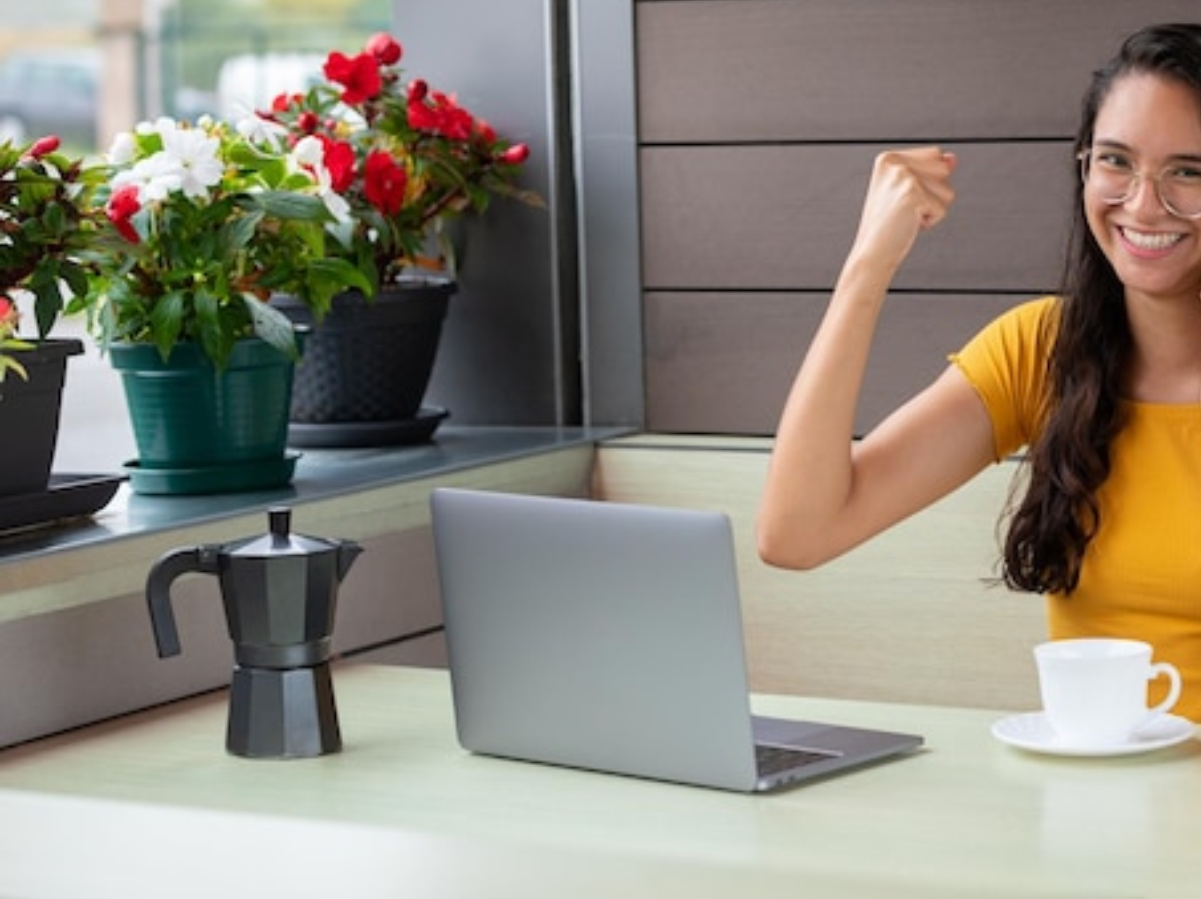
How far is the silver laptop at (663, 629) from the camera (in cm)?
191.2
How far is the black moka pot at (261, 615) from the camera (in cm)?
204.7
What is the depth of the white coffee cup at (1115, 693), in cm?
192.2
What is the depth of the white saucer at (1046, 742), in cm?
195.3
